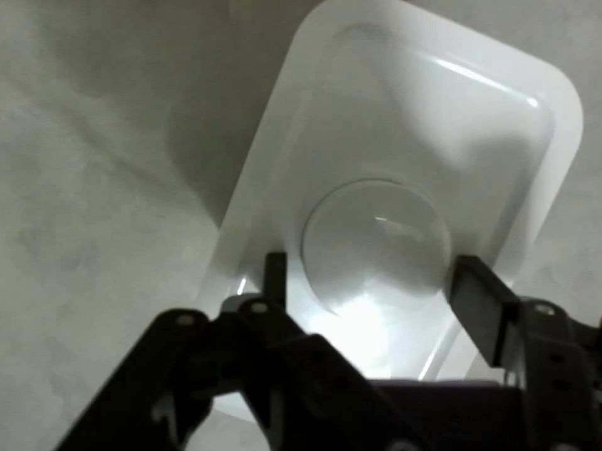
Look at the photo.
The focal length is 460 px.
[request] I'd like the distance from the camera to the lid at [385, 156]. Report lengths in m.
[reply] ~0.168 m
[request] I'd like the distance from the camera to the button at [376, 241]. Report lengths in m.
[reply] ~0.168 m
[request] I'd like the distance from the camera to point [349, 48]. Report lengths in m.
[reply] ~0.156 m
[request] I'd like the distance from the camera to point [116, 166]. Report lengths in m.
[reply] ~0.320 m
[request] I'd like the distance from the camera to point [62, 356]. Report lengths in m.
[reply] ~0.351 m
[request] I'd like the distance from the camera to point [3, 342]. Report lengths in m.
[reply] ~0.347 m
